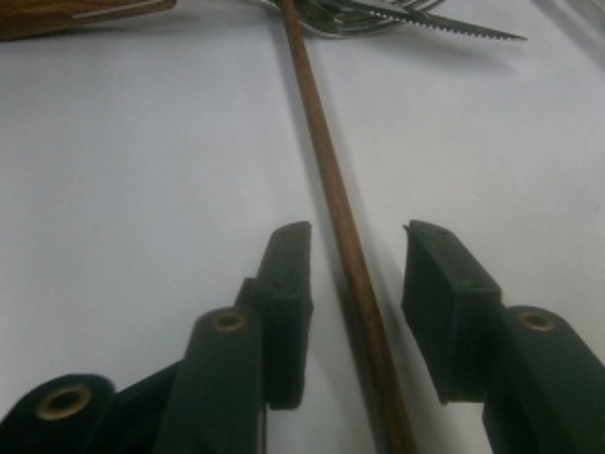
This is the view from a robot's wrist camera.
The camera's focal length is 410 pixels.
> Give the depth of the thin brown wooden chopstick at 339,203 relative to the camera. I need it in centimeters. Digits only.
12.2
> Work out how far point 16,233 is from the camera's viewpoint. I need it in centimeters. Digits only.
12.9
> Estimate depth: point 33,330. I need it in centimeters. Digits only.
11.4
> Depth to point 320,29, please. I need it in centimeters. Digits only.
16.2
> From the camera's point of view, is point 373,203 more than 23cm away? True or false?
False
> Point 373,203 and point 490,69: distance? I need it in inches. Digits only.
3.0
